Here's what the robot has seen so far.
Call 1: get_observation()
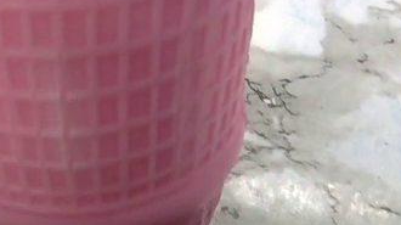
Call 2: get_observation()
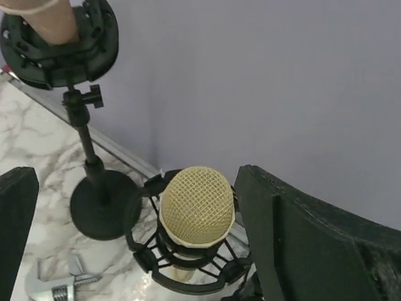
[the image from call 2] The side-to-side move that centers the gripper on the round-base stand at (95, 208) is 3 in to the left.
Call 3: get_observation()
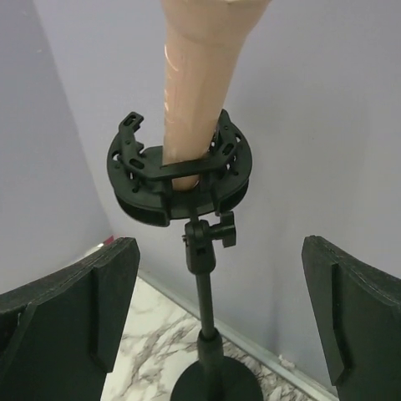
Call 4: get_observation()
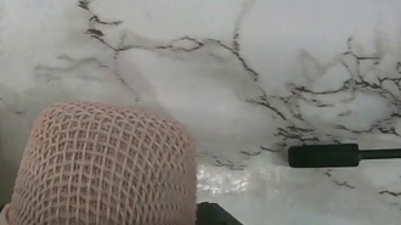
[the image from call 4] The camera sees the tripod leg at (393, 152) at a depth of 7 in.
